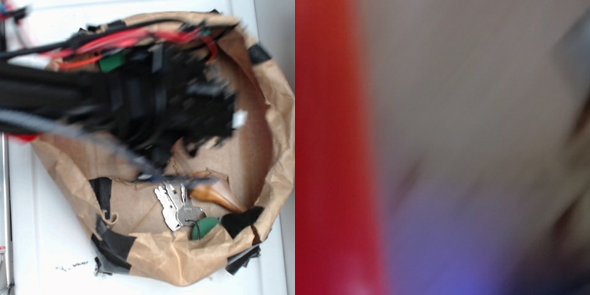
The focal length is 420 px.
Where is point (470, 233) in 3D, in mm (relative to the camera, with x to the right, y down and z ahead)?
(5, 14, 72)

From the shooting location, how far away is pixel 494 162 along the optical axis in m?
0.07

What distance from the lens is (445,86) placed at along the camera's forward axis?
68 mm

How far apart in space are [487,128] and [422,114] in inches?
0.43

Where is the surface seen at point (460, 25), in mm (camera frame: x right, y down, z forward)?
(3, -18, 67)

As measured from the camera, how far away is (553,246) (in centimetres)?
7.8

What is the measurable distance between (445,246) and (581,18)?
4.1cm

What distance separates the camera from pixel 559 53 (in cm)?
7.3

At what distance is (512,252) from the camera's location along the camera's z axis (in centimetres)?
7.5

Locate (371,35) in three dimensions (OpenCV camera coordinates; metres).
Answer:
(-0.010, -0.016, 0.062)

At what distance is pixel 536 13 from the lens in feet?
0.23

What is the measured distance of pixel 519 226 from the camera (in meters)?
0.07

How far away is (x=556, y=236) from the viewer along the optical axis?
3.07 inches

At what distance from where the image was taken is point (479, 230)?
0.239 feet

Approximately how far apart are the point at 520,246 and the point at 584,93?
0.03 metres

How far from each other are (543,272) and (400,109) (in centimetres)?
3.9
